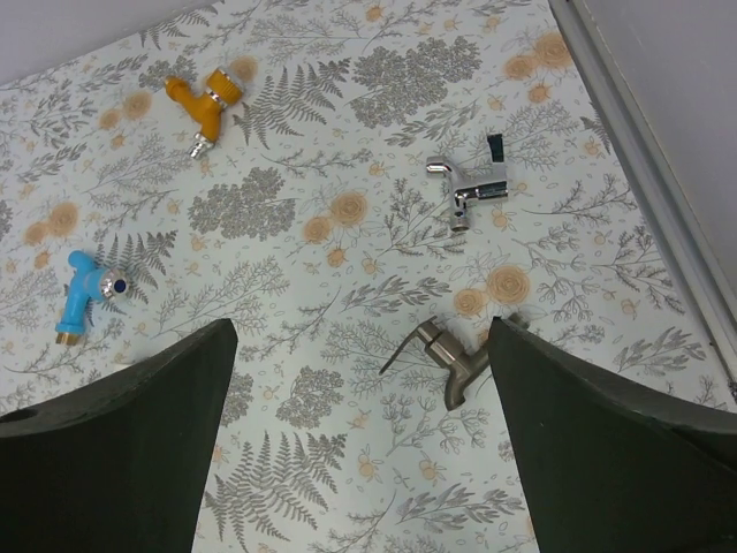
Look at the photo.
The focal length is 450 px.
Given 0.3 m, is the surface at (101,345) nearer the camera than that? True or false?

False

The surface at (539,40) — depth? Round it.

Somewhere near 0.49 m.

how far away is the surface at (372,447) from the camera in this shot
Round it.

It's 0.42 m away.

Depth reading at the surface at (296,224)? Round it.

Roughly 0.49 m from the viewpoint.

Based on this photo, what's the distance between the surface at (709,135) and the surface at (539,40)? Round it.

About 0.20 m apart.

How far is the surface at (661,528) from where the picture was taken? Round it.

0.07 m from the camera.

depth of the surface at (161,474)
Round it.

Estimated at 0.10 m.

